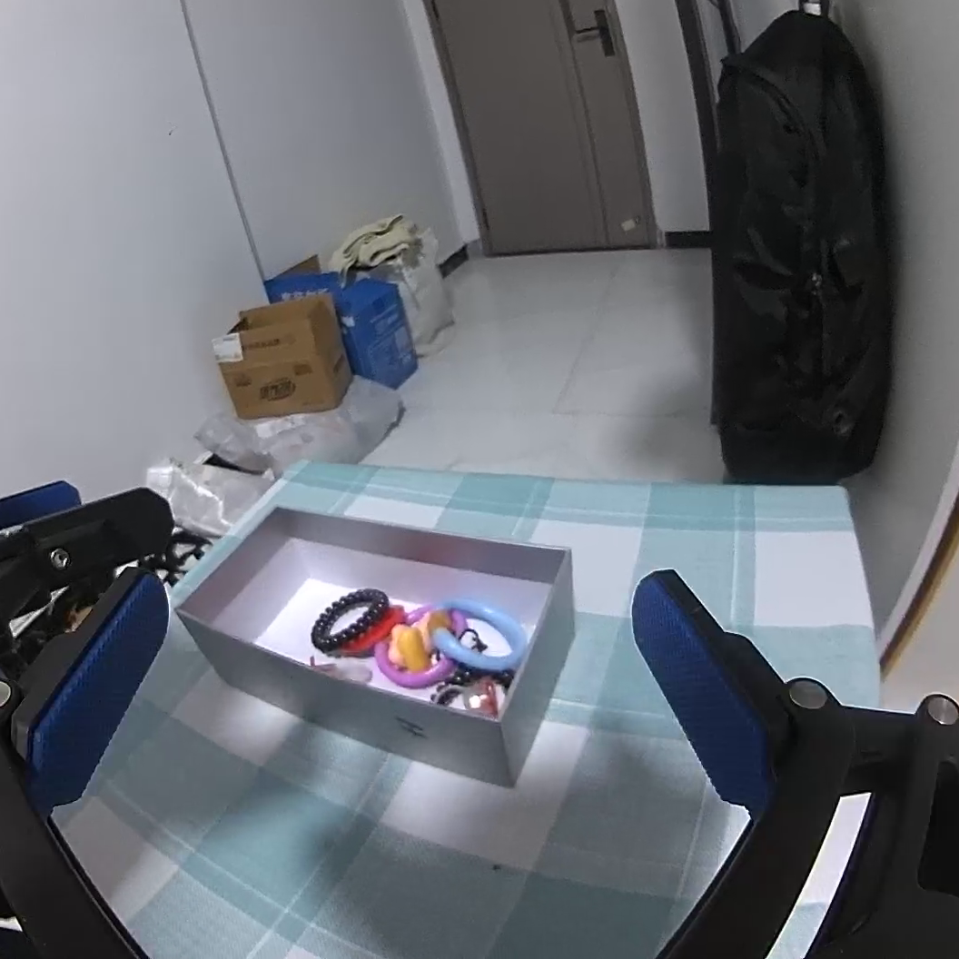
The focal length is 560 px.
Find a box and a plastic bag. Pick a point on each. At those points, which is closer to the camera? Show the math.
Box: pixel (250, 617), depth ≈ 31.2 cm
Plastic bag: pixel (345, 432), depth ≈ 124.0 cm
Compare the depths: 31.2 < 124.0
Answer: box
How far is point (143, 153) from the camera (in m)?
1.088
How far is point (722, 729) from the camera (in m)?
0.065
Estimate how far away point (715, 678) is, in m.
0.070
